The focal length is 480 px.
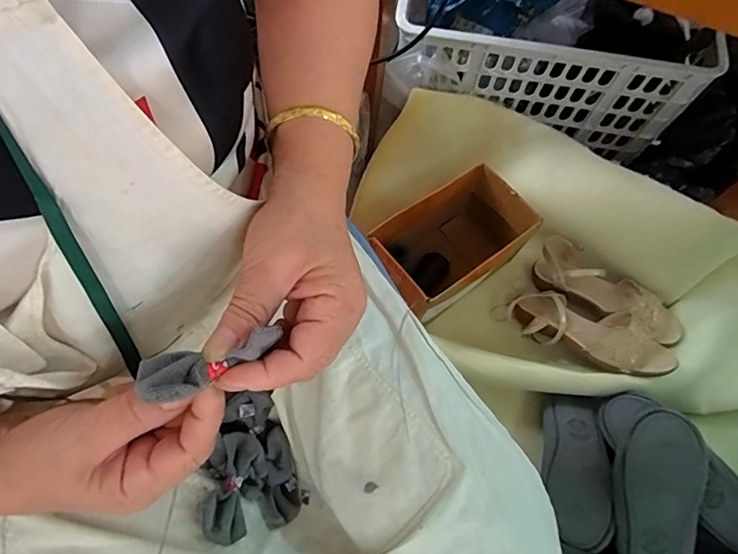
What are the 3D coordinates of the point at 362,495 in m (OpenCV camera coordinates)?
(-0.005, 0.154, 0.333)

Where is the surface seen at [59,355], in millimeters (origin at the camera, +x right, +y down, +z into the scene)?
(-169, 43, 260)

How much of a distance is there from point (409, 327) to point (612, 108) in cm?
65.3

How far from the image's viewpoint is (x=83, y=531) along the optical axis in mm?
306

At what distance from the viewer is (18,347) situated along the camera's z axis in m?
0.23

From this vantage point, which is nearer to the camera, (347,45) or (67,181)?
(67,181)

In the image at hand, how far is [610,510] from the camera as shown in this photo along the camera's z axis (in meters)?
0.64

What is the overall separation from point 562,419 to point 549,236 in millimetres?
311

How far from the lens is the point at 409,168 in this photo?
0.89 metres

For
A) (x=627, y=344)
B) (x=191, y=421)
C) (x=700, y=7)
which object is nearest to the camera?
(x=191, y=421)

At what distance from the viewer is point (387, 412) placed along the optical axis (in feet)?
1.12

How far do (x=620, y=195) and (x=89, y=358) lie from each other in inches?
30.07

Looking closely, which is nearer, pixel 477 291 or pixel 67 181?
pixel 67 181

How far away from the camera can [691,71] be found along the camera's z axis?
2.261ft

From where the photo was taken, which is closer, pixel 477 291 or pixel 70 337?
pixel 70 337

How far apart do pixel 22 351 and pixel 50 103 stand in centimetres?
13.7

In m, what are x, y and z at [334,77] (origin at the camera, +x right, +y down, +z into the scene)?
(-0.021, -0.119, 0.292)

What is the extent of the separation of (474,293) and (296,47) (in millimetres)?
638

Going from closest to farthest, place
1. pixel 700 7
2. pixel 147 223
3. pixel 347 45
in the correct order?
pixel 147 223
pixel 347 45
pixel 700 7

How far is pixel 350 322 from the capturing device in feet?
0.82

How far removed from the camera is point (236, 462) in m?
0.35

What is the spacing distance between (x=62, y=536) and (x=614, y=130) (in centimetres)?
93.5

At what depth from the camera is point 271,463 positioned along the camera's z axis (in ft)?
1.24
